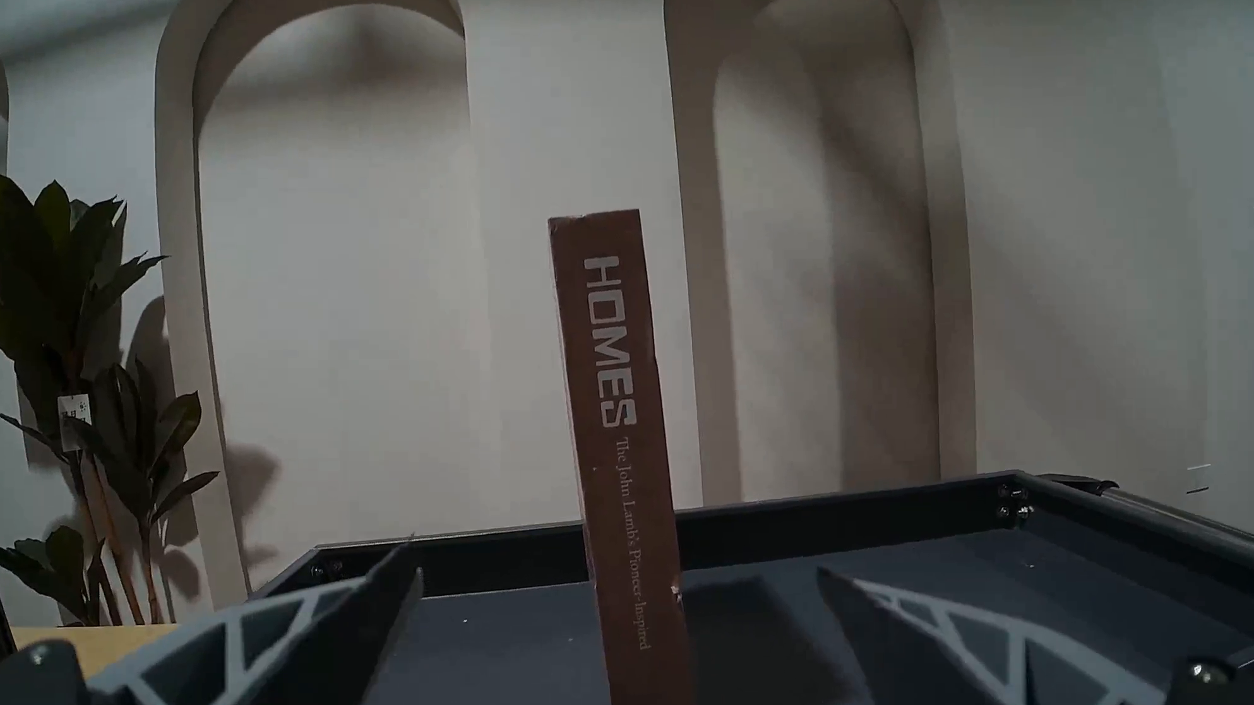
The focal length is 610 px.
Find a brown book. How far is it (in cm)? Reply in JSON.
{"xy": [600, 273], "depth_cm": 26.6}
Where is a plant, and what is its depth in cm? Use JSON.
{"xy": [134, 433], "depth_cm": 135.4}
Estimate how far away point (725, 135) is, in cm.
169.0
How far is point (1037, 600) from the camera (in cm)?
42.3
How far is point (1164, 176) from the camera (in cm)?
164.1
